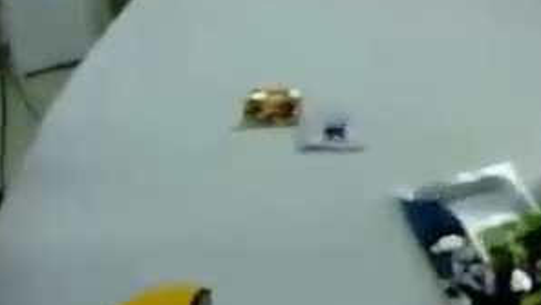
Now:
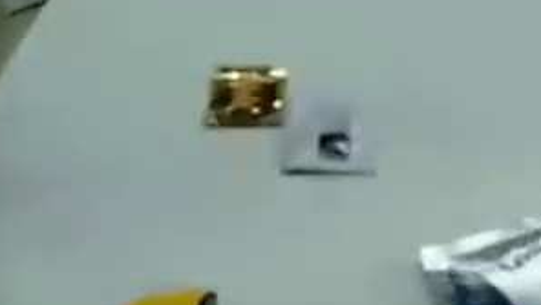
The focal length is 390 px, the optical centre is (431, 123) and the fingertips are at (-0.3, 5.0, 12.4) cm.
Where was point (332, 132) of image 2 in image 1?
[334, 127]
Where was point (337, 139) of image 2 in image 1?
[337, 131]
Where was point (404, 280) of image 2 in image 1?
[382, 206]
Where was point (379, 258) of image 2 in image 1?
[365, 195]
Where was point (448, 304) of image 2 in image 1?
[413, 217]
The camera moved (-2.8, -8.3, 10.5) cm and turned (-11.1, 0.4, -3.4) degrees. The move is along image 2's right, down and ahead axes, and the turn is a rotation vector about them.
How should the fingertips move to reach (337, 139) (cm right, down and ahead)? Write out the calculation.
In image 1: (337, 131)
Lens distortion: small
Without the rotation = (337, 131) rotated by (11.1, -0.4, 3.4) degrees = (334, 49)
Parallax in y = 49 - 139 = -90 px
Pixels from centre = 49 - 123 = -74 px
Depth = (focal length * move down - pixels from centre * move ahead) / parallax = (390 * (-8.3) - (-74) * 10.5) / (-90) = (-3237 - (-777)) / (-90) = -2460 / (-90) = 27.3 cm
Right of the camera = (x - centre x) * depth / focal length = (337 - 431) * 27.3 / 390 = -6.6 cm
Down from the camera = (y - centre y) * depth / focal length = (139 - 123) * 27.3 / 390 = 1.1 cm
Offset = (right, down, depth) - fingertips = (-6.6, 1.1, 27.3) - (-0.3, 5.0, 12.4) = (-6.3, -3.9, 14.9) cm
Between the fingers? no
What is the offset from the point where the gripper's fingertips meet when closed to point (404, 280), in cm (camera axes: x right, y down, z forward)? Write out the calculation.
In image 1: (382, 206)
Lens distortion: small
Without the rotation = (382, 206) rotated by (11.1, -0.4, 3.4) degrees = (378, 126)
Parallax in y = 126 - 280 = -154 px
Pixels from centre = 126 - 123 = 3 px
Depth = (focal length * move down - pixels from centre * move ahead) / parallax = (390 * (-8.3) - 3 * 10.5) / (-154) = (-3237 - 31.5) / (-154) = -3268.5 / (-154) = 21.2 cm
Right of the camera ~ -1.5 cm
Down from the camera ~ 9.0 cm
Offset = (right, down, depth) - fingertips = (-1.5, 9.0, 21.2) - (-0.3, 5.0, 12.4) = (-1.2, 4.0, 8.8) cm
Between the fingers? no
